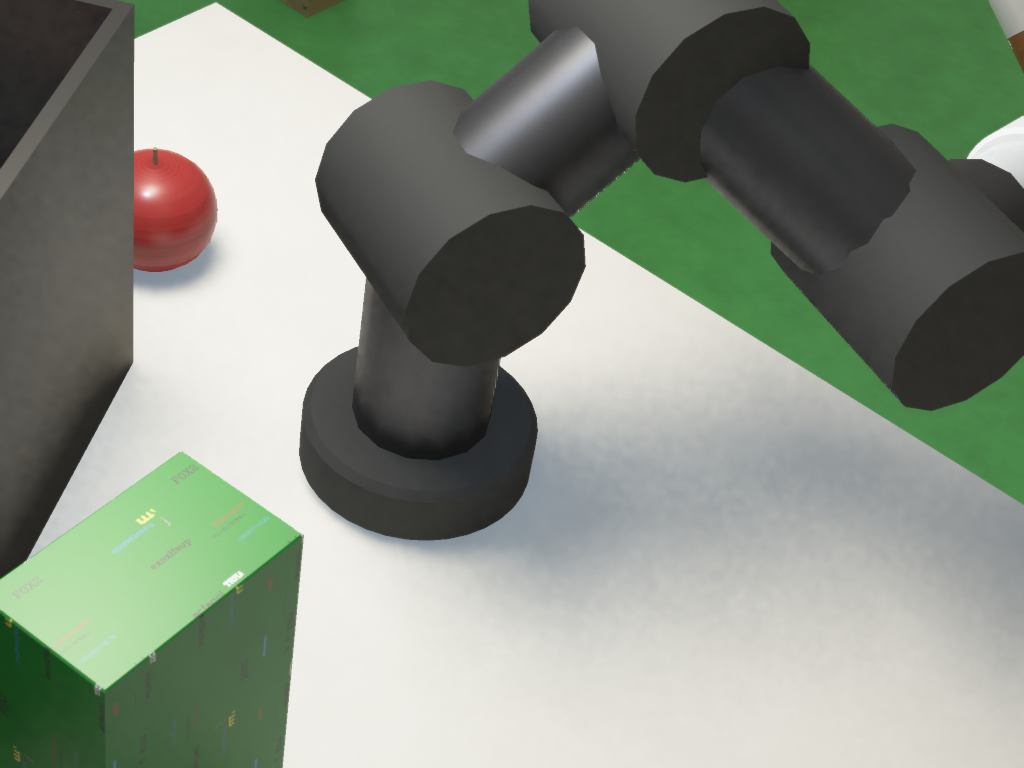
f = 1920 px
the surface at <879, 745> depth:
90 cm
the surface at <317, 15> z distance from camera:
278 cm
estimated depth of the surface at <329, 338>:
105 cm
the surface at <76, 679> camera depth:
66 cm
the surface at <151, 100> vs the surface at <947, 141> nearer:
The surface at <151, 100>
